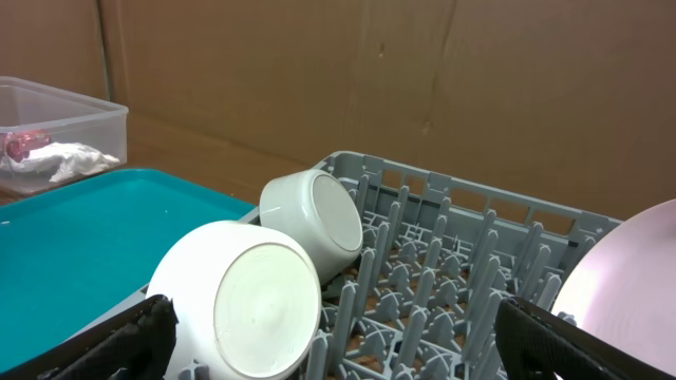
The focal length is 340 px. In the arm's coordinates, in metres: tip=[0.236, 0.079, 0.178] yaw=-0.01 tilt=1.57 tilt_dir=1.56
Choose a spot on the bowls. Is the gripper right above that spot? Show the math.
Bowls: at (238, 301)
Where the gripper would land: below the picture
Error right in the picture: about -0.046 m
Error up in the picture: about 0.081 m
Picture right, in the arm's axes = (cos(yaw), sin(yaw)) = (cos(-0.01), sin(-0.01)) = (1.000, -0.010)
Picture up, in the arm's axes = (-sin(yaw), cos(yaw)) = (0.010, 1.000)
Move = error right * picture right + error up * picture up = -0.046 * (1.000, -0.010) + 0.081 * (0.010, 1.000) = (-0.045, 0.081) m
Goal = tip + move = (0.236, 0.079) + (-0.045, 0.081) = (0.191, 0.160) m
Distance to move = sqrt((-0.045)^2 + 0.081^2) = 0.093 m
Lined up (within 0.02 m)? 0.093 >= 0.02, so no
